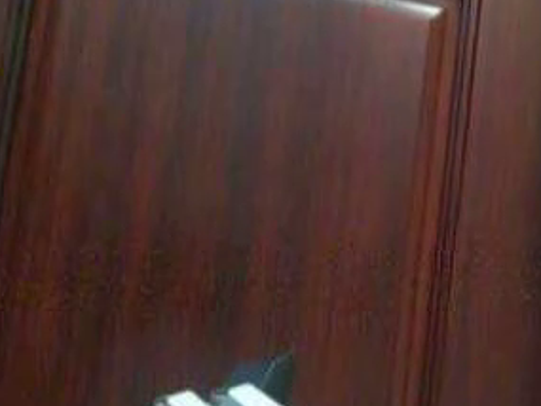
For this image, determine the depth of point (279, 295).
[1] 39 centimeters
[2] 93 centimeters
[3] 144 centimeters
[4] 60 centimeters
Answer: 4
What distance separates point (67, 90) from point (232, 162)?
[1] 39 centimeters
[2] 16 centimeters
[3] 61 centimeters
[4] 25 centimeters
Answer: 2
Tell me the distance from the viewpoint to point (209, 300).
[1] 194 centimeters
[2] 109 centimeters
[3] 61 centimeters
[4] 345 centimeters
Answer: 3
Find the depth of point (130, 101).
[1] 32 centimeters
[2] 63 centimeters
Answer: 2
Is point (336, 251) in excess of 30 centimeters from the lens?
[1] Yes
[2] No
Answer: 1
